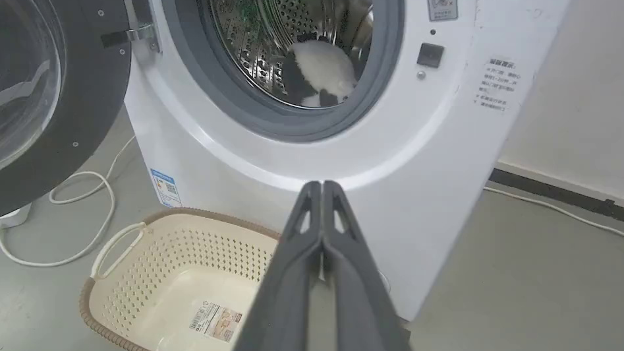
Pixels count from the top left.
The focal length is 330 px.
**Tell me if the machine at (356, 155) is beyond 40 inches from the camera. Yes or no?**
No

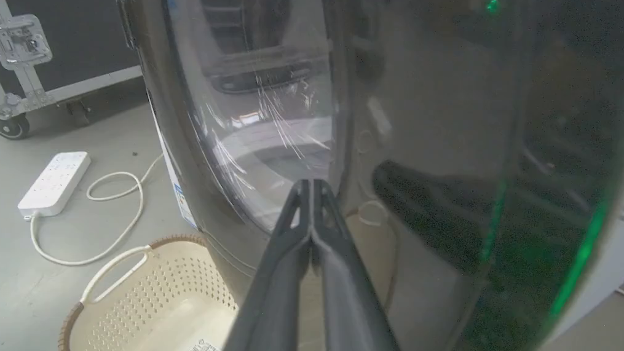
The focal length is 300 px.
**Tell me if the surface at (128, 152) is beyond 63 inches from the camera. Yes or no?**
No

